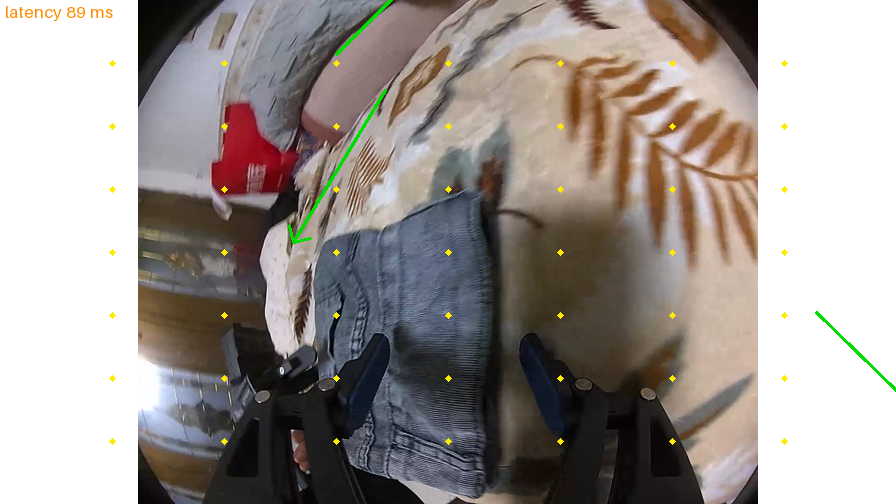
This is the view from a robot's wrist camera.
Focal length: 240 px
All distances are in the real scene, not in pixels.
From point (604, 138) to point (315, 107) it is 0.708 metres.
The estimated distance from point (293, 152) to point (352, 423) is 0.859 metres.
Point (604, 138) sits 0.087 metres from the camera.
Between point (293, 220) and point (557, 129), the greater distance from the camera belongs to point (293, 220).
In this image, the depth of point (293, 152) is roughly 0.593 metres.
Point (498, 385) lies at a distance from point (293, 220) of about 0.781 metres.
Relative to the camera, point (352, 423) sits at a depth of 0.065 metres.
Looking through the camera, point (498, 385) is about 0.123 metres away.
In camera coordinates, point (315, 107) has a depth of 0.460 metres.
